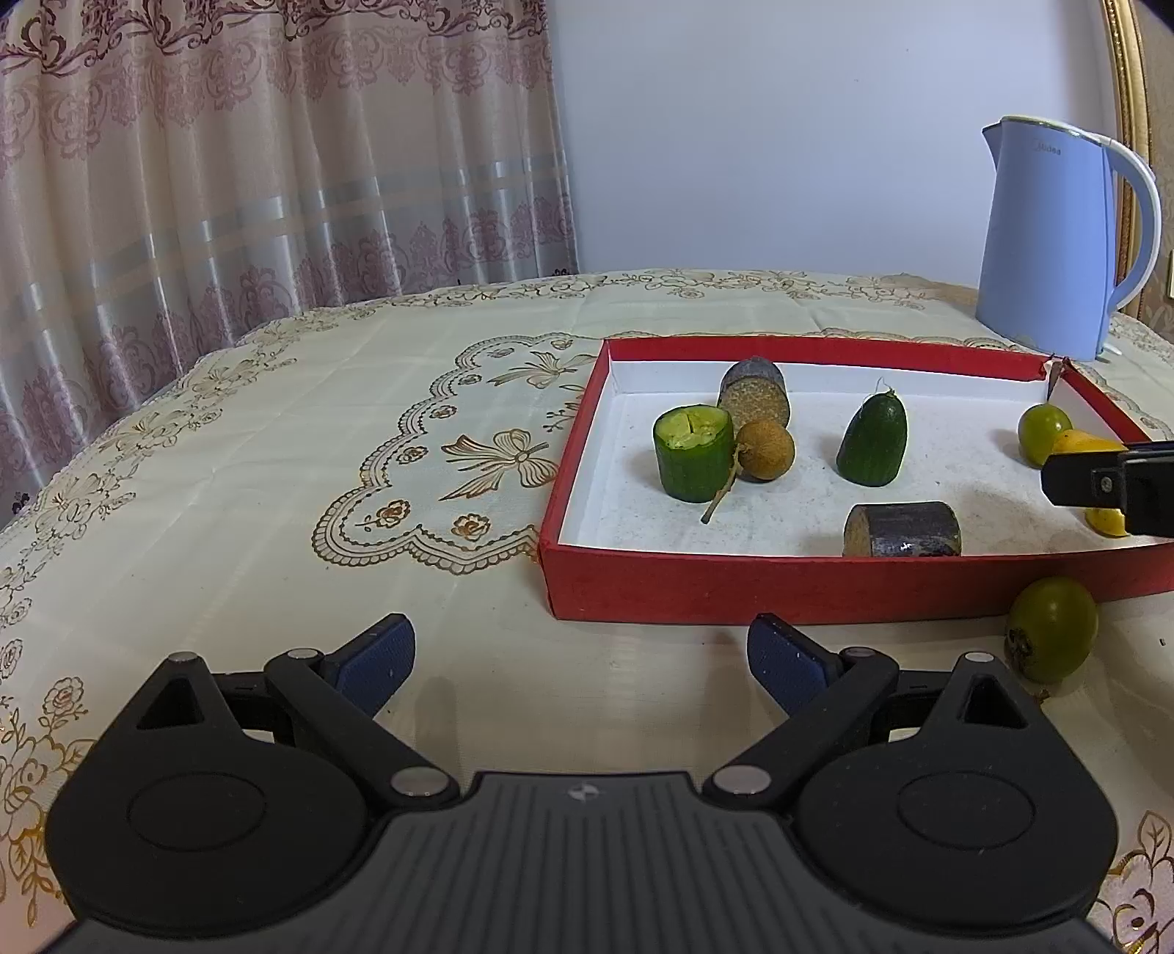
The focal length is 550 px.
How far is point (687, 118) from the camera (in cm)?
99.2
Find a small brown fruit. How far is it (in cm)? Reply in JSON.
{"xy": [768, 448], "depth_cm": 22.2}
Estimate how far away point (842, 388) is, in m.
0.298
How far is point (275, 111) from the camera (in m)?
0.621
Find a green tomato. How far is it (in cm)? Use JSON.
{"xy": [1041, 422], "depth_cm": 21.1}
